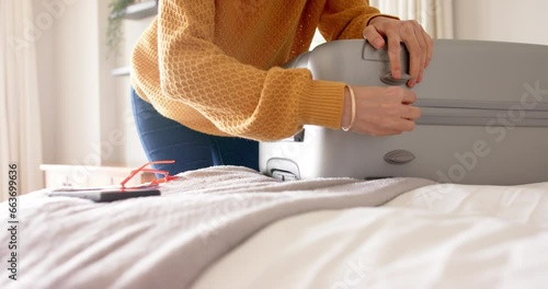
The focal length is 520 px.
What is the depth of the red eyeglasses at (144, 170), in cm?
77.2
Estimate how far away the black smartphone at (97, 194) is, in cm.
58.7
